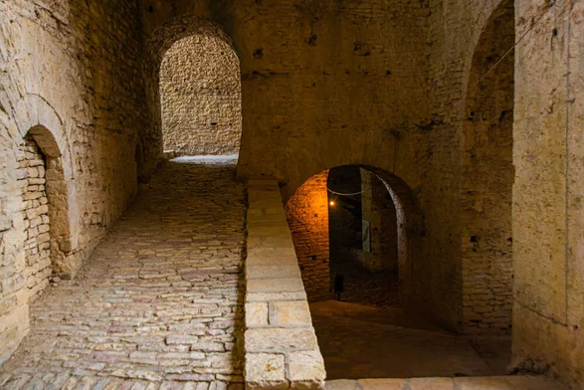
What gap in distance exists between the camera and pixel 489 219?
7.19m

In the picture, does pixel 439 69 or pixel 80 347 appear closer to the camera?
pixel 80 347

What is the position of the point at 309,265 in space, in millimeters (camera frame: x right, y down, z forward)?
(488, 1911, 11764)

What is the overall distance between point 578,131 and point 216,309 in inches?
147

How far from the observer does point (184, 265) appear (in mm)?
5241

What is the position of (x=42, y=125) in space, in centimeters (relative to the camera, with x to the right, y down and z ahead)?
(-269, -74, 463)

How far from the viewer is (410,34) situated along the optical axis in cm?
790

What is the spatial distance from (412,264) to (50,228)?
662 cm

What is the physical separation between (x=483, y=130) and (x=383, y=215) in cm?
780

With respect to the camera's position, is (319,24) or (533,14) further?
(319,24)

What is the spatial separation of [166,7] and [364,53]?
370cm

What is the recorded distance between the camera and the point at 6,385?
3.37 m

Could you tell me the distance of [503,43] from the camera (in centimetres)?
641

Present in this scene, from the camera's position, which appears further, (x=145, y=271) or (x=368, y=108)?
(x=368, y=108)

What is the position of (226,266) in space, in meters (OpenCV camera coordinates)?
(-0.79, 0.86, 5.19)

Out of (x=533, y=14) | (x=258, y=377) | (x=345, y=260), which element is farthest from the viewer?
(x=345, y=260)

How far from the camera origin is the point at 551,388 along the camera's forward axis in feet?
13.2

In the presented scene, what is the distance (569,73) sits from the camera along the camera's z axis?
394 cm

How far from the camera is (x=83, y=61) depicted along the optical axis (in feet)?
18.8

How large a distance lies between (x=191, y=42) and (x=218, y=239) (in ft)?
31.1

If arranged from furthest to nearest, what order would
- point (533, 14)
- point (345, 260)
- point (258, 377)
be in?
point (345, 260) → point (533, 14) → point (258, 377)

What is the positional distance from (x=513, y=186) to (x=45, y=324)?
517 cm

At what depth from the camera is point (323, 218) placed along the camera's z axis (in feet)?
39.6
